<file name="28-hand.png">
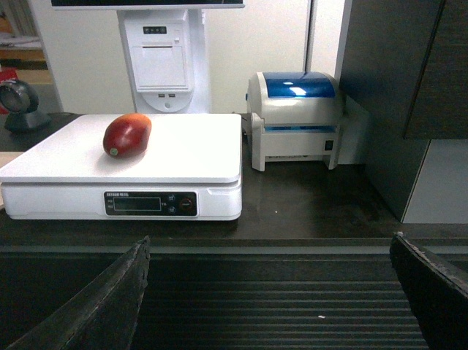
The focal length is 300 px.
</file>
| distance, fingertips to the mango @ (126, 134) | 36.9 cm |
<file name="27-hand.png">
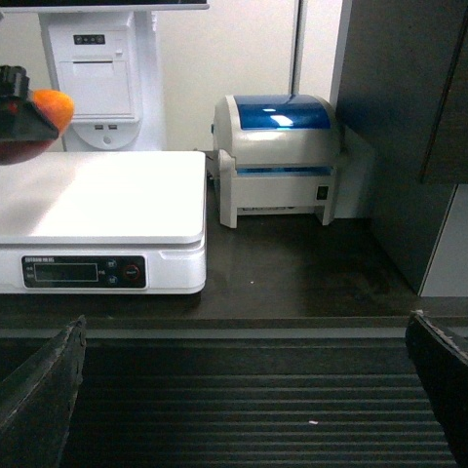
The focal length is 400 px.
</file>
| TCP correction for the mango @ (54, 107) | 14.4 cm to the left, 0.0 cm up |
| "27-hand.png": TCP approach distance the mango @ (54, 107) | 27.5 cm |
